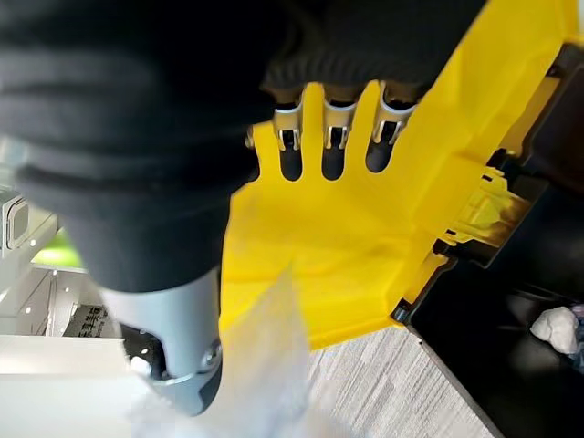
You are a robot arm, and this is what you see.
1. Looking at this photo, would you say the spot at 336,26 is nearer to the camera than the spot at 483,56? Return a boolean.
True
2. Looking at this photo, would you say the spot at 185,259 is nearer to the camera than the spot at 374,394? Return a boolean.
True
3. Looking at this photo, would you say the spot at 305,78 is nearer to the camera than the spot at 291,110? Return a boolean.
True
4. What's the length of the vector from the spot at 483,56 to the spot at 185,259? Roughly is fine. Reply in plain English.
distance from the spot at 483,56 to the spot at 185,259 is roughly 28cm
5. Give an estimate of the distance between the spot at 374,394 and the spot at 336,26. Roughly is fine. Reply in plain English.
From the spot at 374,394 to the spot at 336,26 it is 102cm.
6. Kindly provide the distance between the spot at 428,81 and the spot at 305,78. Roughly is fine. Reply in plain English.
A string stretched from the spot at 428,81 to the spot at 305,78 would measure 4cm.
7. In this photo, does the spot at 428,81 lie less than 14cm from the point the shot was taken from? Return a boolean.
True
